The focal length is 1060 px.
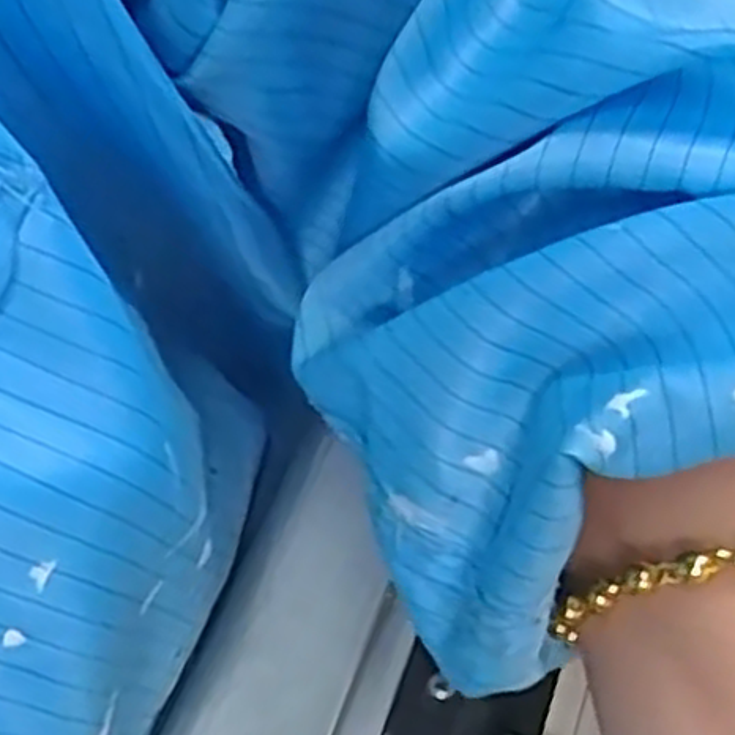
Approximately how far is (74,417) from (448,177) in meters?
0.069

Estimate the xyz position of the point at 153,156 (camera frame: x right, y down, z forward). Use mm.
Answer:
(-38, -38, 198)

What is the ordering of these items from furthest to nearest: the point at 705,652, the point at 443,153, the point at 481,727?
the point at 481,727
the point at 443,153
the point at 705,652

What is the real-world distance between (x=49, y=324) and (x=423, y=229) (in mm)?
61

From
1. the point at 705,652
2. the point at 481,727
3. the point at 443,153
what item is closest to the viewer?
the point at 705,652

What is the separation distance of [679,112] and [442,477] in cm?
7.0

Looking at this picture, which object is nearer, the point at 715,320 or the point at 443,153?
the point at 715,320

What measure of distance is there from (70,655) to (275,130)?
0.326 ft

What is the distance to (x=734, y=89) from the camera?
15.8 centimetres

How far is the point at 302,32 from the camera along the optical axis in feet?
0.625

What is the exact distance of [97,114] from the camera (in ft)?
0.610

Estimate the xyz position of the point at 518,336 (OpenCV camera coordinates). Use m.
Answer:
(0.024, -0.005, 0.165)

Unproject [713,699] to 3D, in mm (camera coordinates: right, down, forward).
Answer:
(49, 47, 145)

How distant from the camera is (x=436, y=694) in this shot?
0.822 feet

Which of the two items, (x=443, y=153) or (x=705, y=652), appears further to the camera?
(x=443, y=153)

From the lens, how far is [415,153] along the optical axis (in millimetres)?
178

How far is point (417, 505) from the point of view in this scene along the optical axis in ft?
0.587

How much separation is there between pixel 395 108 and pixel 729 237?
2.50 inches

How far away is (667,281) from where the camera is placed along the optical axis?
15.2 centimetres

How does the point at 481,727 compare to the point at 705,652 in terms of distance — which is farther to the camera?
the point at 481,727

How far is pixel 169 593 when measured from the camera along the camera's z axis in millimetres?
209

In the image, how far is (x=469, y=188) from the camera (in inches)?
6.79

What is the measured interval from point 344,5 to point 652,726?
13.1 cm
